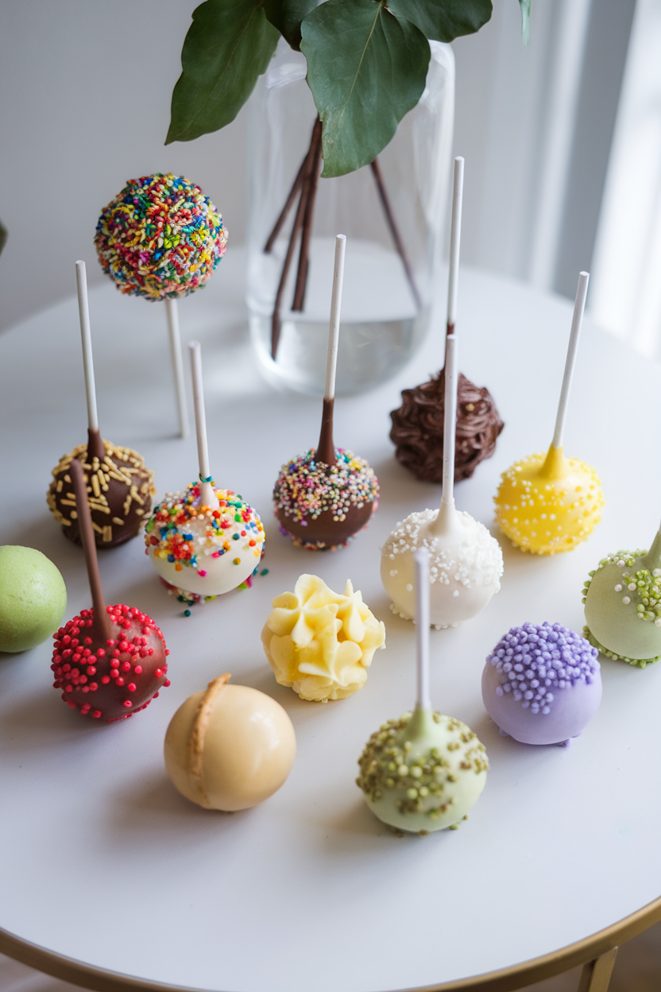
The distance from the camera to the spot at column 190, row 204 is 0.492 m.
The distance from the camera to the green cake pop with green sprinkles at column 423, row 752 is 0.398 m.
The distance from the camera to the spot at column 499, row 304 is 0.679 m.
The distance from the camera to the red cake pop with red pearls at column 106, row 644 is 0.433 m.
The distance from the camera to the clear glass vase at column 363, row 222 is 0.589 m.
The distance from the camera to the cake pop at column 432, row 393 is 0.536 m.
